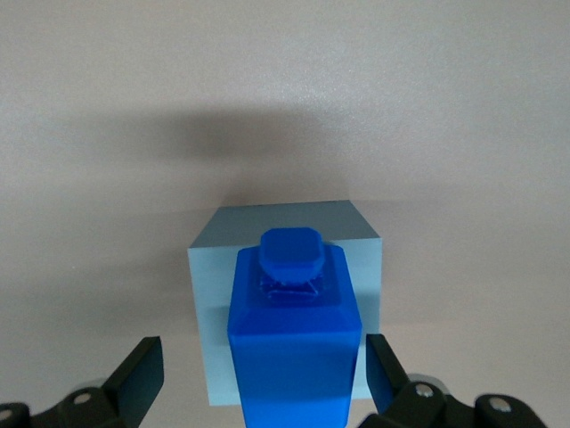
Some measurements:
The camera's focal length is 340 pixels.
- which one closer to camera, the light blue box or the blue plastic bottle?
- It's the blue plastic bottle.
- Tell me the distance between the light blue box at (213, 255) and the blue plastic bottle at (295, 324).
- Best guess: 6.2 cm.
